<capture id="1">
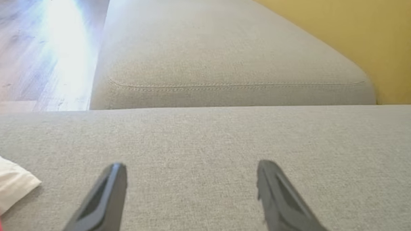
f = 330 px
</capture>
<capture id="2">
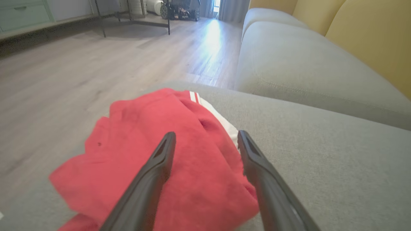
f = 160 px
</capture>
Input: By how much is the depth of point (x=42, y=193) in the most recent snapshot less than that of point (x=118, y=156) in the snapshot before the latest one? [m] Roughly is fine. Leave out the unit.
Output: 0.16
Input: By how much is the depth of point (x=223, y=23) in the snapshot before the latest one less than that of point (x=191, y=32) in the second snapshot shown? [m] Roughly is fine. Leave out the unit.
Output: 1.27
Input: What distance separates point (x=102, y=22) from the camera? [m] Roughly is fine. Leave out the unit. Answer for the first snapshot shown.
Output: 2.24
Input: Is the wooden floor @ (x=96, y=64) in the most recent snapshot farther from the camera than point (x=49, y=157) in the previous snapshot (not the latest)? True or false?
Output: True.
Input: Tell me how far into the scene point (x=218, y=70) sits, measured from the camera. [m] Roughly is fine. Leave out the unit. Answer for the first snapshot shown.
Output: 0.62
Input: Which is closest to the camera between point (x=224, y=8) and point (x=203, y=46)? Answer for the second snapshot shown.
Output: point (x=203, y=46)
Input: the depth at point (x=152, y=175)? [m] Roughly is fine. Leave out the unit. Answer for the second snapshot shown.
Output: 0.07
